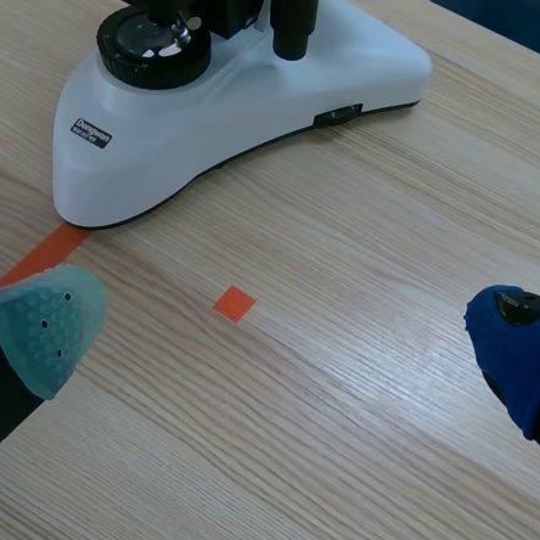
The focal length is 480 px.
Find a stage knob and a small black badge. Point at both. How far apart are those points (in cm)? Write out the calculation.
Stage knob: pixel (294, 24), depth ≈ 26.8 cm
Small black badge: pixel (95, 133), depth ≈ 27.2 cm
Gap across the image ≈ 13.0 cm
Depth gap = 27.2 - 26.8 = 0.4 cm
Straight-line distance = sqrt(gap across the image^2 + depth gap^2) = sqrt(13.0^2 + 0.4^2) = 13.0 cm
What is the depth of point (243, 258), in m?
0.314
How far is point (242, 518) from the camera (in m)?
0.246
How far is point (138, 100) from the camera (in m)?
0.270
